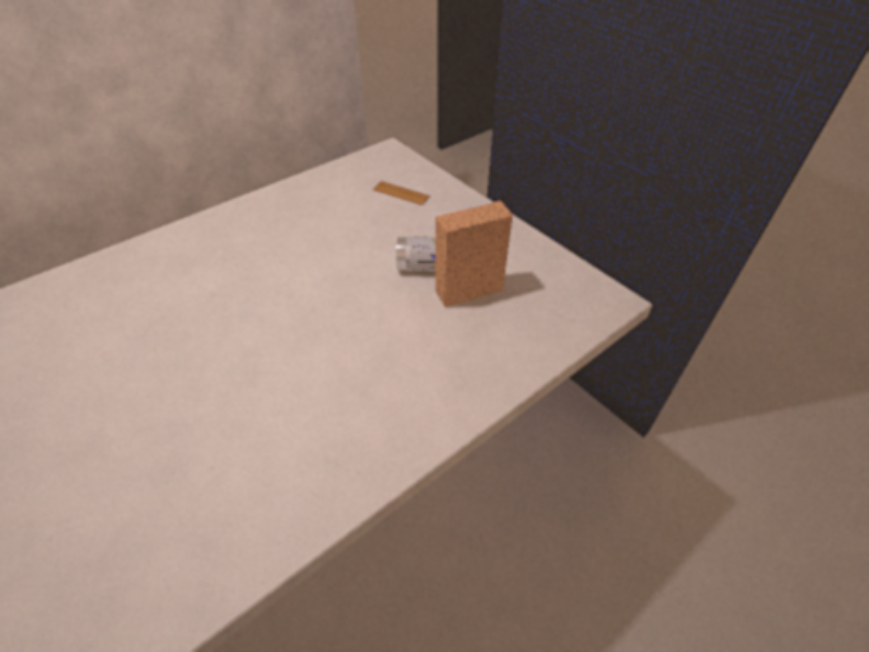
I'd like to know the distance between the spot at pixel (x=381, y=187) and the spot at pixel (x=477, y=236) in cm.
~35.7 cm
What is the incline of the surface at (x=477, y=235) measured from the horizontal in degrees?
~90°
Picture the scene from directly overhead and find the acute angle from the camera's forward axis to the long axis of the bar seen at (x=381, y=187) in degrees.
~62°
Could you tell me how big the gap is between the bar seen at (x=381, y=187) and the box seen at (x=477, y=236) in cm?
~21.9 cm
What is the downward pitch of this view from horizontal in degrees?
~47°
